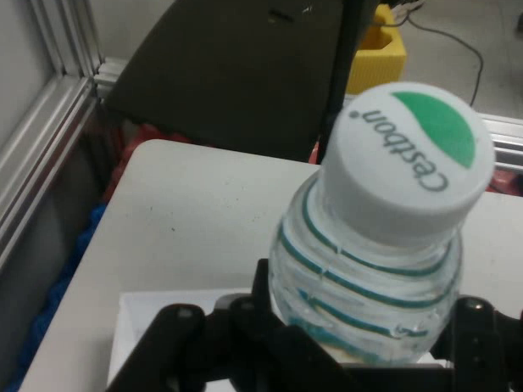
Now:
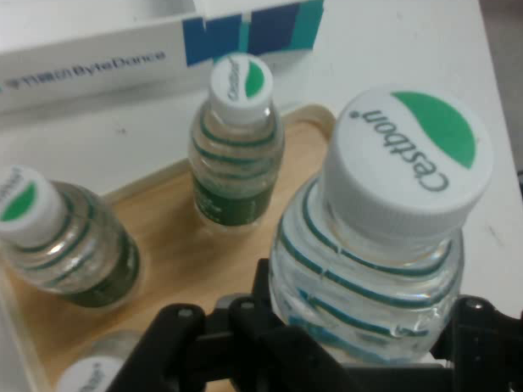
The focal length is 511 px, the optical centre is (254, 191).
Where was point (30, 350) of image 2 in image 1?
out of view
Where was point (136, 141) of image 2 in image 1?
out of view
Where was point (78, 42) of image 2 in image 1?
out of view
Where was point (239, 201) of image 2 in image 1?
out of view
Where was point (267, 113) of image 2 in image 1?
out of view
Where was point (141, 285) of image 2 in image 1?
out of view
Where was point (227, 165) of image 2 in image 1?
out of view
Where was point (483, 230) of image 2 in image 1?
out of view
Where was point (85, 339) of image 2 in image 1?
out of view
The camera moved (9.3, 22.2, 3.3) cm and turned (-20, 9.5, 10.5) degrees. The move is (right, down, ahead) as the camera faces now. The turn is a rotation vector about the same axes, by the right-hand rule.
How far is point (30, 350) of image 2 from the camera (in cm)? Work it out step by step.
Match in image 1: out of view, so can't triangulate
Depth ≈ 37.8 cm
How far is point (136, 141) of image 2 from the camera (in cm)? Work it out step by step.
Match in image 1: out of view, so can't triangulate
Depth ≈ 43.9 cm
